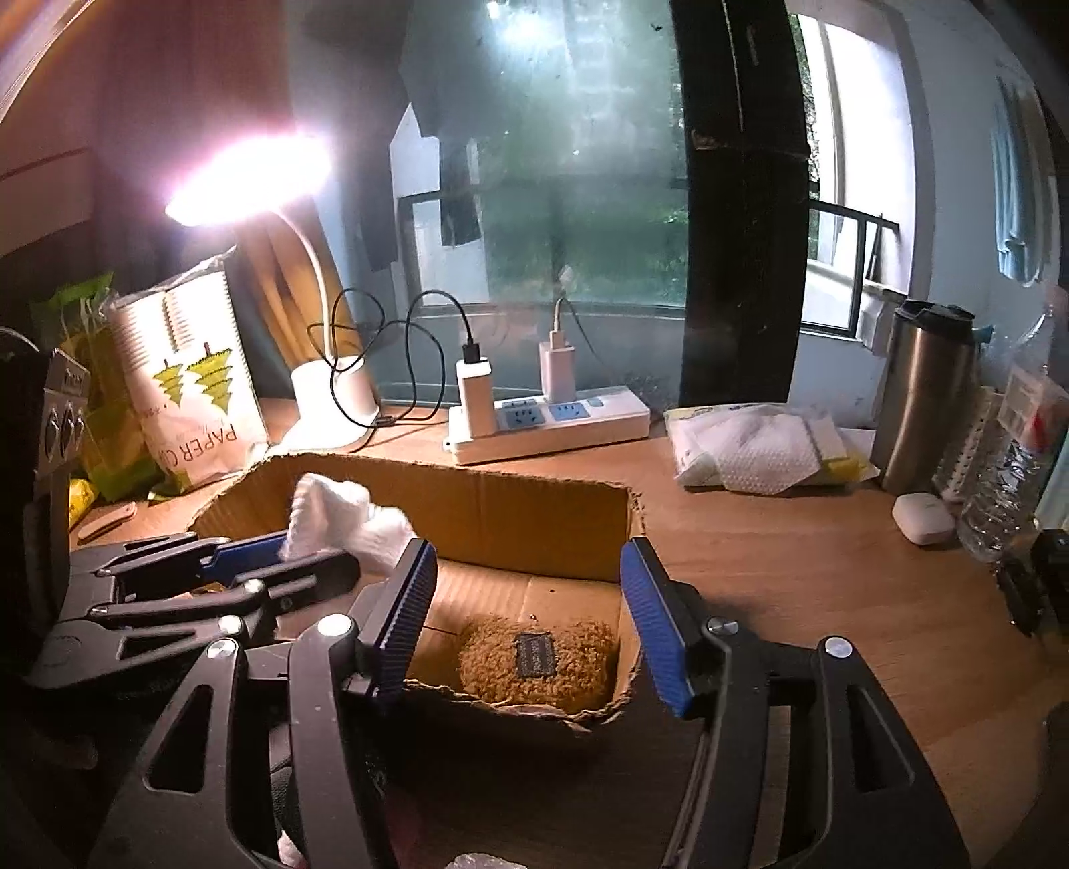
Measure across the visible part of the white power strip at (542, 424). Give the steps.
Physical size ≈ 19.1 cm
Opposite edges: (447, 437), (649, 411)
Size in pixels = √((649 - 447)² + (437 - 411)²) = 204 px
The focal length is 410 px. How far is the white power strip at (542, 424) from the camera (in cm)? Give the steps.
Distance from the camera = focal length × physical size / size in pixels = 410 × 19.1 / 204 = 38.4 cm
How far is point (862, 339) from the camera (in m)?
1.500
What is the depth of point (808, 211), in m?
0.321
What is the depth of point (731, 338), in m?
0.450
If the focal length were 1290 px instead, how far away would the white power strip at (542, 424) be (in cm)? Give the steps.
Distance from the camera = focal length × physical size / size in pixels = 1290 × 19.1 / 204 = 120.8 cm
